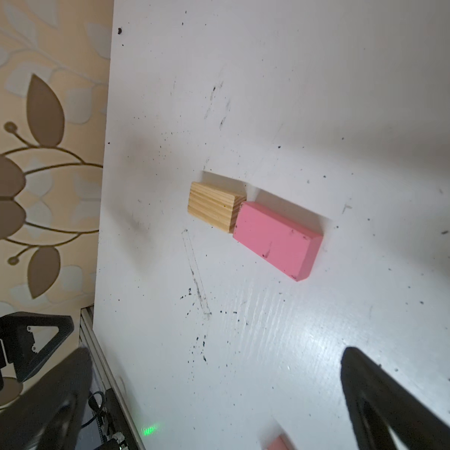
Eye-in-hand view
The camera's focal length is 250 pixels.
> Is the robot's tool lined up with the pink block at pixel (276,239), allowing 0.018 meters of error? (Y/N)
N
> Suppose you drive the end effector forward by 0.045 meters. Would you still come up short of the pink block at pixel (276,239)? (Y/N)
Y
